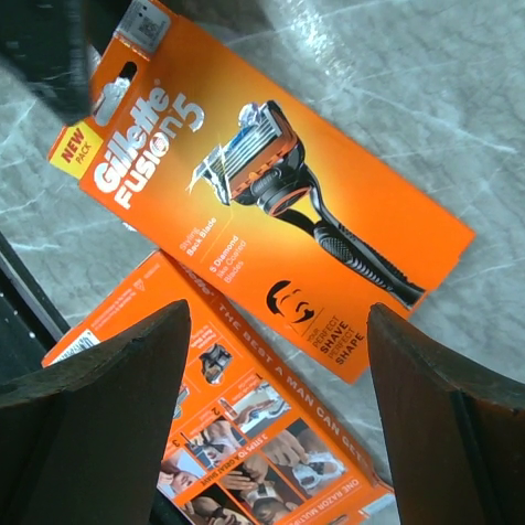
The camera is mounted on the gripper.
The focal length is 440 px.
In this image, how far are the gripper's fingertips from the orange pack @ (x=296, y=222)?
about 2.9 inches
